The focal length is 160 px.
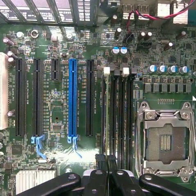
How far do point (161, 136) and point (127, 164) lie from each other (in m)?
0.056

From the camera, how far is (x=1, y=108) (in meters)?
0.179

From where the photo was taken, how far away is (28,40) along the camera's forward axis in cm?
19.4

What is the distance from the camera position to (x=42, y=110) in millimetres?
194

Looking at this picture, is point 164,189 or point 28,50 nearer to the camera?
point 164,189

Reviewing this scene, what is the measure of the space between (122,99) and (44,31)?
126mm

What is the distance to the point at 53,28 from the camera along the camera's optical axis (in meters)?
0.196

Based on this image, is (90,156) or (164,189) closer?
(164,189)

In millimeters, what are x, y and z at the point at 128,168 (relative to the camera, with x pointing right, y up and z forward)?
(38, -88, 198)

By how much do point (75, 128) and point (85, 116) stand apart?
2.0 cm

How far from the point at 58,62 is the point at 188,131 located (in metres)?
0.183

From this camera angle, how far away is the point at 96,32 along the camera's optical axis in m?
0.199

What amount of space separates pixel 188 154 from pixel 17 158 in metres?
0.214

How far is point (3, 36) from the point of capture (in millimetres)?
192

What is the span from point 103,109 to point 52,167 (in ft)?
0.310

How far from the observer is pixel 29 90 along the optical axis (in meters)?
0.194

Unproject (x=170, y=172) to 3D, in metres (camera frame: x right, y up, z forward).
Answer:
(0.091, -0.093, 0.199)

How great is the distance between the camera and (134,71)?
0.597 ft

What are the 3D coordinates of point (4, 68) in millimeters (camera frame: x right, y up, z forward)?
(-107, 33, 182)

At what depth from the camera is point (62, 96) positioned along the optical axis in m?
0.196
